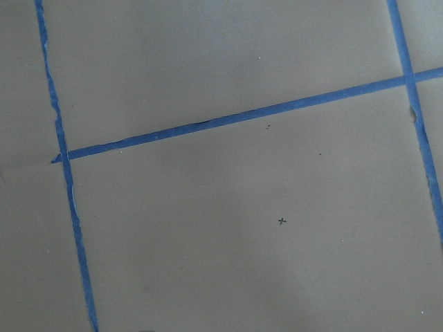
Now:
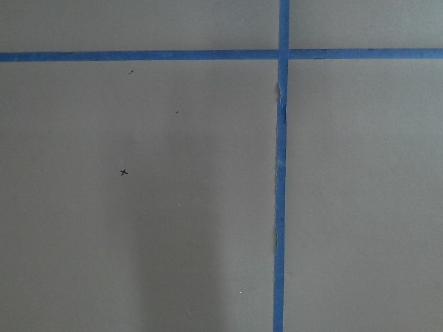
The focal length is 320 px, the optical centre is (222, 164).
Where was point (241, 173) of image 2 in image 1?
[397, 198]
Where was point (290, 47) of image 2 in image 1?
[414, 71]
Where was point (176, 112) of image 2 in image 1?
[320, 154]
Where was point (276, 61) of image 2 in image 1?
[404, 86]
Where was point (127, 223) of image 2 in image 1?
[296, 268]
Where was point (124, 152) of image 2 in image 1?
[278, 201]
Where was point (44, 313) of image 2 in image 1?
out of view
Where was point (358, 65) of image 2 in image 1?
out of view
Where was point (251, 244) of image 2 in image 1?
[422, 264]
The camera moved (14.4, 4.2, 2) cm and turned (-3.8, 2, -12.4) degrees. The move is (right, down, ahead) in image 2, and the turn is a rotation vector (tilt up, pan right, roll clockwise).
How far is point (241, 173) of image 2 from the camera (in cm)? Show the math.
Same point in image 1: (397, 198)
Lens distortion: small
With the camera's turn undone = (397, 198) rotated by (3.8, -2, 12.4) degrees = (373, 211)
Parallax in x = 373 - 241 = 132 px
Pixels from centre = 373 - 222 = 151 px
Depth = (focal length * move right - pixels from centre * move ahead) / parallax = (320 * 14.4 - 151 * 2) / 132 = (4608 - 302) / 132 = 4306 / 132 = 32.6 cm
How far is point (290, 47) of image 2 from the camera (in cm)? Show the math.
Same point in image 1: (414, 71)
Lens distortion: small
With the camera's turn undone = (414, 71) rotated by (3.8, -2, 12.4) degrees = (420, 92)
Parallax in x = 420 - 290 = 130 px
Pixels from centre = 420 - 222 = 198 px
Depth = (focal length * move right - pixels from centre * move ahead) / parallax = (320 * 14.4 - 198 * 2) / 130 = (4608 - 396) / 130 = 4212 / 130 = 32.4 cm
